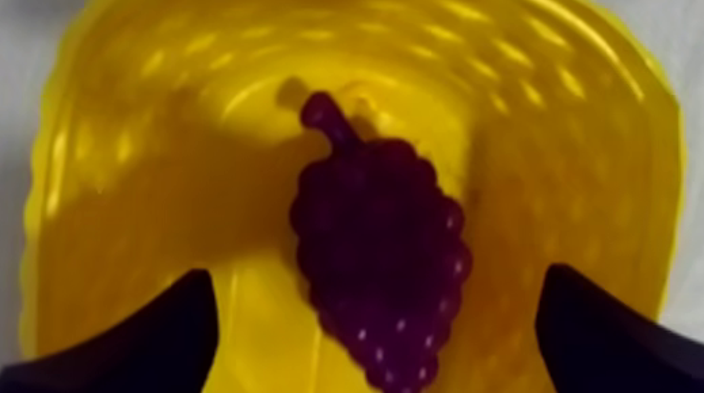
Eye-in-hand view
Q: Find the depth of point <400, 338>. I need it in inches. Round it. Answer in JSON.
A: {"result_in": 7}
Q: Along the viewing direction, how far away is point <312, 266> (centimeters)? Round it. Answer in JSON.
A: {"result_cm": 19}
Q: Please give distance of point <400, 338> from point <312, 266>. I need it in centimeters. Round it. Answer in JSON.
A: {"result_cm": 4}
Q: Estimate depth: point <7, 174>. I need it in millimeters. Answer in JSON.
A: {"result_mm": 232}
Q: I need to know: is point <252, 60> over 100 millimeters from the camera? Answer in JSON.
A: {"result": true}
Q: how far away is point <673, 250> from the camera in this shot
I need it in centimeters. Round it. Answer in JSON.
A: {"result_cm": 14}
